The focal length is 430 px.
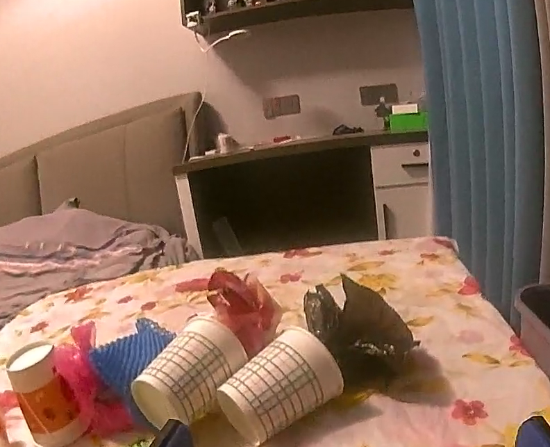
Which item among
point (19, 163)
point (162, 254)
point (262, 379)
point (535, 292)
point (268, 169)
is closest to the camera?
point (262, 379)

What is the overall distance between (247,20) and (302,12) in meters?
0.249

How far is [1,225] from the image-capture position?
6.842 ft

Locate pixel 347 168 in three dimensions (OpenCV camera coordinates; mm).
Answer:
(274, -216, 1652)

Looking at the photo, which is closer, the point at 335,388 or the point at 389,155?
the point at 335,388

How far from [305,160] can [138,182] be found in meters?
0.758

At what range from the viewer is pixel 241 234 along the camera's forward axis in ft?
6.324

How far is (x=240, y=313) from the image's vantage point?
0.337 metres

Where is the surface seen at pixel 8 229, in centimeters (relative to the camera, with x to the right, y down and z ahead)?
(-132.9, -4.6, 184.7)

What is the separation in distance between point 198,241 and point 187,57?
3.312ft

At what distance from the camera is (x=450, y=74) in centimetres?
101.8

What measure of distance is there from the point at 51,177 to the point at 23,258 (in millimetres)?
523

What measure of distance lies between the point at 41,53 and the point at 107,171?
3.255 feet

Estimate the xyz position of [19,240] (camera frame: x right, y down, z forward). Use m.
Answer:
(-1.211, 0.012, 1.773)

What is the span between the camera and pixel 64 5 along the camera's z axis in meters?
2.053

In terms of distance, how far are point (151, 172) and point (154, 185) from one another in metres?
0.064

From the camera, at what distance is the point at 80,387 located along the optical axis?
12.70 inches

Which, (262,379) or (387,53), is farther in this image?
(387,53)

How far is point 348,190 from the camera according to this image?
170.0 cm

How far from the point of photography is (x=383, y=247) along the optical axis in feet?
2.295

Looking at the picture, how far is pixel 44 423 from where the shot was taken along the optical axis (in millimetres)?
313

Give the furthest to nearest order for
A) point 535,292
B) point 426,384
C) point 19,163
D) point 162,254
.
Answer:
1. point 19,163
2. point 162,254
3. point 535,292
4. point 426,384

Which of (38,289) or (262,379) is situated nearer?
(262,379)
